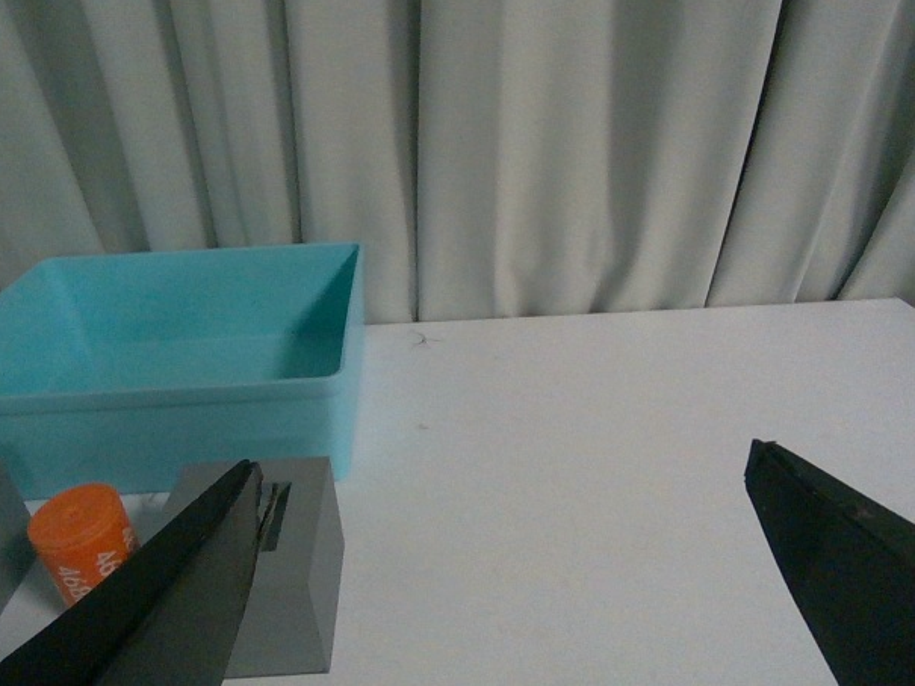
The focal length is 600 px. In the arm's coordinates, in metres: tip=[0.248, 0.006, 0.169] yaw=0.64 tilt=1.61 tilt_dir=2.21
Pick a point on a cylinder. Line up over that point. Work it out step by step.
Cylinder: at (80, 558)
Going straight down, the gripper lands: below the image
Gap right in the image ≈ -0.205 m
Gap up in the image ≈ 0.150 m
Image right, in the arm's axes = (cos(yaw), sin(yaw)) = (cos(0.64), sin(0.64)) = (0.802, 0.597)
Image up, in the arm's axes = (-sin(yaw), cos(yaw)) = (-0.597, 0.802)
Move = gap right × image right + gap up × image up = -0.205 × (0.802, 0.597) + 0.150 × (-0.597, 0.802) = (-0.254, -0.002) m
Target = tip + move = (0.248, 0.006) + (-0.254, -0.002) = (-0.006, 0.004) m
Length of the move = √((-0.254)² + (-0.002)²) = 0.254 m
Lined up before the move (within 0.02 m)? 0.254 ≥ 0.02, so no
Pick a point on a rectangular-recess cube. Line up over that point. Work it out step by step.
Rectangular-recess cube: at (292, 573)
Going straight down, the gripper lands: below the image
Gap right in the image ≈ -0.083 m
Gap up in the image ≈ 0.128 m
Image right, in the arm's axes = (cos(yaw), sin(yaw)) = (cos(0.64), sin(0.64)) = (0.802, 0.597)
Image up, in the arm's axes = (-sin(yaw), cos(yaw)) = (-0.597, 0.802)
Move = gap right × image right + gap up × image up = -0.083 × (0.802, 0.597) + 0.128 × (-0.597, 0.802) = (-0.143, 0.053) m
Target = tip + move = (0.248, 0.006) + (-0.143, 0.053) = (0.105, 0.059) m
Length of the move = √((-0.143)² + 0.053²) = 0.153 m
Lined up before the move (within 0.02 m)? 0.153 ≥ 0.02, so no
